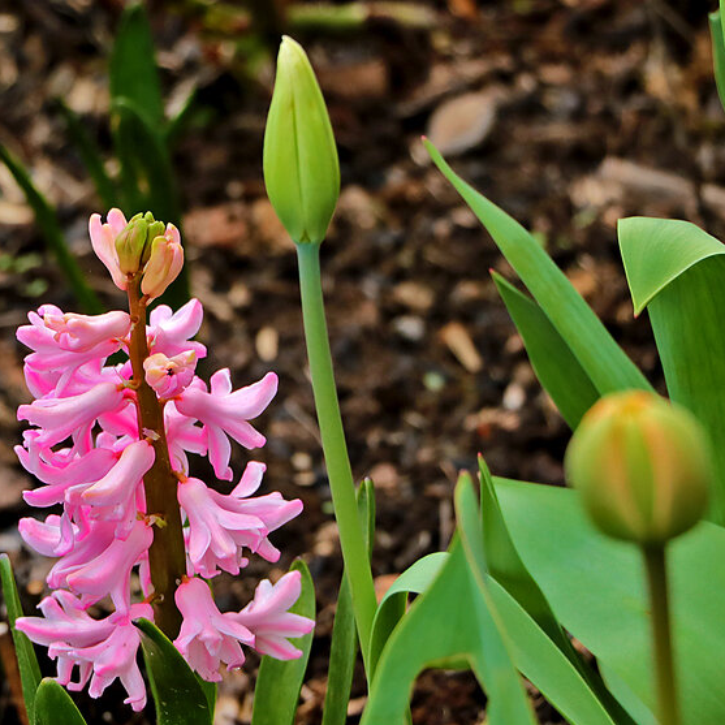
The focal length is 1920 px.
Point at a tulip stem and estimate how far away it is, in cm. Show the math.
Position in the image: (336, 445)
Endpoints: (305, 242), (367, 668)
Apparent span = sqrt((367 - 305)^2 + (668 - 242)^2) = 430 px
True span ≈ 10.7 cm
Distance from the camera = focal length * true span / apparent span = 1920 * 10.7 / 430 = 47.8 cm
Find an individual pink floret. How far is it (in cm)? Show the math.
Position in the image: (228, 414)
Endpoints: (216, 477), (229, 371)
Apparent span = sqrt((229 - 216)^2 + (477 - 371)^2) = 107 px
True span ≈ 2.6 cm
Distance from the camera = focal length * true span / apparent span = 1920 * 2.6 / 107 = 46.7 cm
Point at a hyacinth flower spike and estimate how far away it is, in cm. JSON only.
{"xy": [152, 529], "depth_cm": 48.0}
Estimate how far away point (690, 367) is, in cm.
54.6
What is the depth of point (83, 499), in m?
0.45
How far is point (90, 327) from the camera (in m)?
0.46
